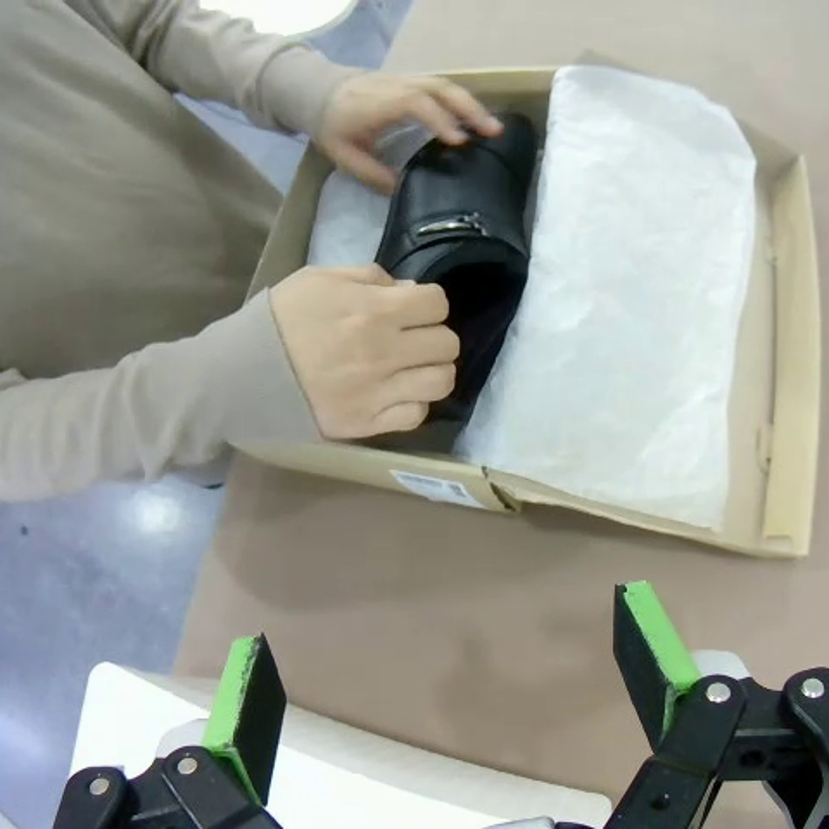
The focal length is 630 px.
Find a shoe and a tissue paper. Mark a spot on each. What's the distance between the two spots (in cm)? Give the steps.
Shoe: pixel (453, 234), depth ≈ 36.3 cm
Tissue paper: pixel (603, 405), depth ≈ 37.2 cm
Difference in the image plane ≈ 13.8 cm
Depth difference = 37.2 - 36.3 = 0.9 cm
Distance = √(difference in the image plane² + depth difference²) = √(13.8² + 0.9²) = 13.8 cm
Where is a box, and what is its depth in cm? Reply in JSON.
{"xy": [776, 389], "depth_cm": 41.1}
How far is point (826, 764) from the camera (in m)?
0.067
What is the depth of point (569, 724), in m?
0.393
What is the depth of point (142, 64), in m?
0.484
